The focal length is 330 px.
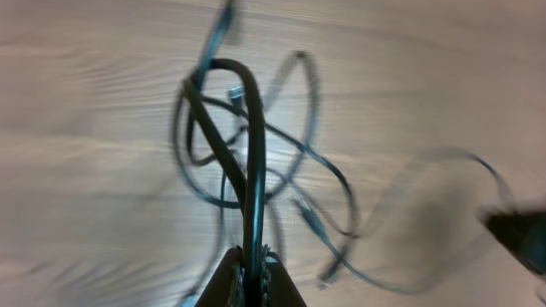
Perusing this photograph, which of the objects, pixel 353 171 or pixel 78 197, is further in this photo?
pixel 353 171

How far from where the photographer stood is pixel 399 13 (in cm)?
57.7

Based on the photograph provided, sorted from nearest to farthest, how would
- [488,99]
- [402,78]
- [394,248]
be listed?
[394,248] < [402,78] < [488,99]

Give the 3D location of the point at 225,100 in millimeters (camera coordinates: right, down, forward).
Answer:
(-63, -69, 425)

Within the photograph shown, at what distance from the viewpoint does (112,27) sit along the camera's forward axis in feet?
1.473

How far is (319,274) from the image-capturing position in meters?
0.491

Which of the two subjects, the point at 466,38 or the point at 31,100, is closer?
the point at 31,100

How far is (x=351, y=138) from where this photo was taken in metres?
0.527

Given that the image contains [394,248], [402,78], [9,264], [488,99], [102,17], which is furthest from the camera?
[488,99]

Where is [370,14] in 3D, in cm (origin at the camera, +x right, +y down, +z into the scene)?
(16.7, -23.8, 56.2)

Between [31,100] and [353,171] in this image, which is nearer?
[31,100]

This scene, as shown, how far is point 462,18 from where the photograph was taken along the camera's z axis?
0.612 m

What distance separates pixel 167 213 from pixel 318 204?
0.732 feet

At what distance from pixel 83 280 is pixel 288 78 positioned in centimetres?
40.2

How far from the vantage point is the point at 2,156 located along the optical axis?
1.302 ft

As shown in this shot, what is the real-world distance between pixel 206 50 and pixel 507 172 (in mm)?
566

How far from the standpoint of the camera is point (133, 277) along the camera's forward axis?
1.393 feet

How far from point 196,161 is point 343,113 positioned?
244mm

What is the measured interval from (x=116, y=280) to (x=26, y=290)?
10.7 cm

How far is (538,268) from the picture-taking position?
1.104ft

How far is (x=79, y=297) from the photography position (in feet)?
1.329

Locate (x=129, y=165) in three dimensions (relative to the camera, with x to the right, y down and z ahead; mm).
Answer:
(-196, 16, 436)

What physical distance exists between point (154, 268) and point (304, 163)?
0.856 ft
